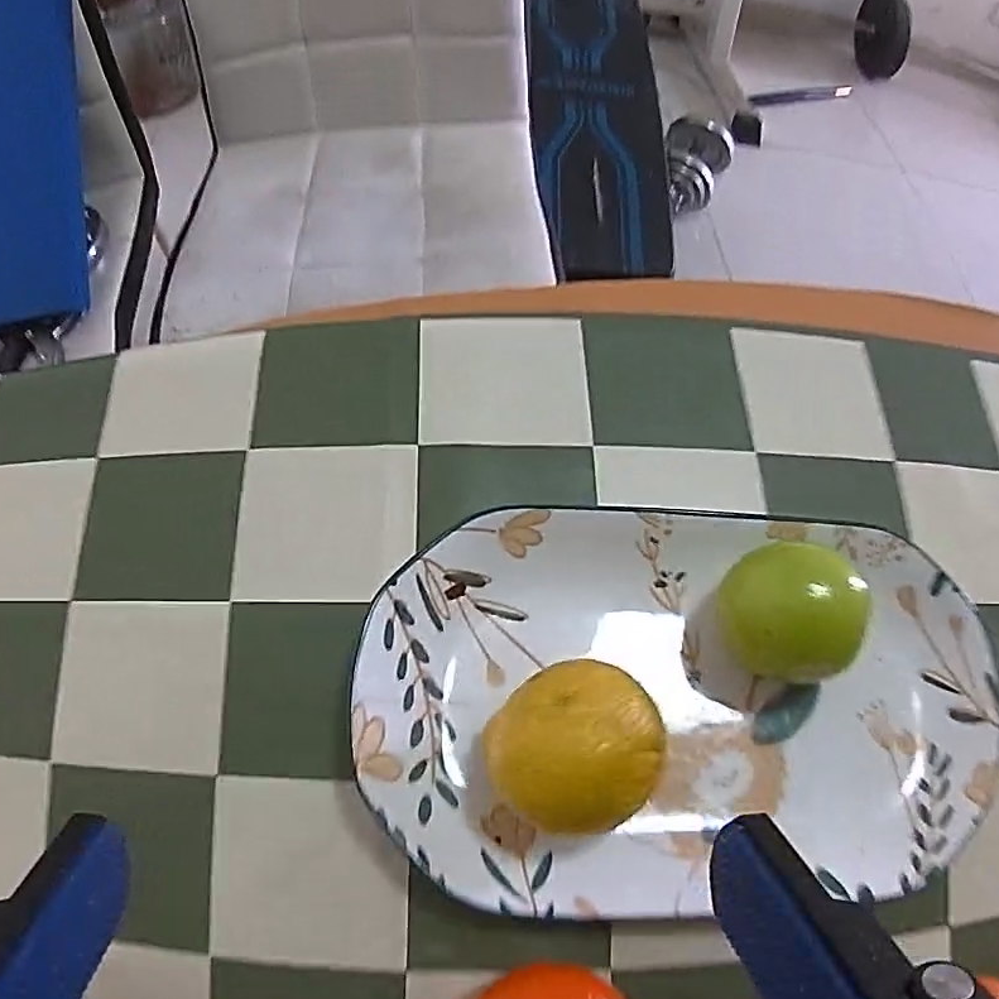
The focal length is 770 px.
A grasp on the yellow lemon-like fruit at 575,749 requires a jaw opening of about 0.06 m.
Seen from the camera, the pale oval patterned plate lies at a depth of 0.29 m.
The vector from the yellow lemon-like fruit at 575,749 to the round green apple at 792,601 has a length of 0.10 m.
